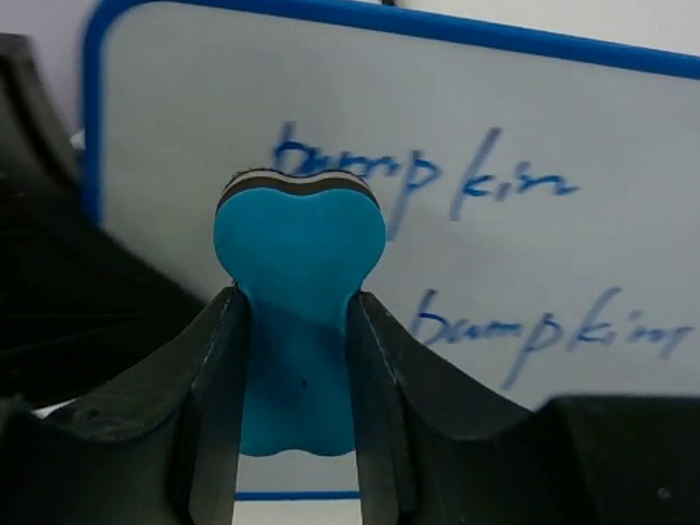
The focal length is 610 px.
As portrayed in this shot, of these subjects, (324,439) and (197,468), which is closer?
(197,468)

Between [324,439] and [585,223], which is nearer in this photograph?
[324,439]

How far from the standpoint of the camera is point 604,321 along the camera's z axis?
225 mm

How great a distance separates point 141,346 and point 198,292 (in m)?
0.024

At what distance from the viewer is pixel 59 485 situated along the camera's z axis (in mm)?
45

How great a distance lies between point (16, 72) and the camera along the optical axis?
15.0cm

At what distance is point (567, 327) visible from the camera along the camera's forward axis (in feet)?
0.734

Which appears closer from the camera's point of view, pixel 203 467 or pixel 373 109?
pixel 203 467

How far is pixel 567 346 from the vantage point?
0.229m

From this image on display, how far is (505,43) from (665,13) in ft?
1.111

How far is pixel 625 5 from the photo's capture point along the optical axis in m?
0.440

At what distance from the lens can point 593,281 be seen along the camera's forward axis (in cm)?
21.4

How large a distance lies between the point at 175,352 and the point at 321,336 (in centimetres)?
4.5

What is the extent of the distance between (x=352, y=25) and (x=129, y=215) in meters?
0.083

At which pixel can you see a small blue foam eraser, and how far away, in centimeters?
[300, 237], 13.1 centimeters

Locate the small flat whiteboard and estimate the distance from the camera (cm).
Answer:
[671,160], 19.3 cm

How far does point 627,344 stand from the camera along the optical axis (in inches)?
9.16

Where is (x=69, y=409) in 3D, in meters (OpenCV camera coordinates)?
(-0.035, 0.018, 0.074)

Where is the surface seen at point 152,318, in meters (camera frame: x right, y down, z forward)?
(-0.060, 0.017, 0.182)
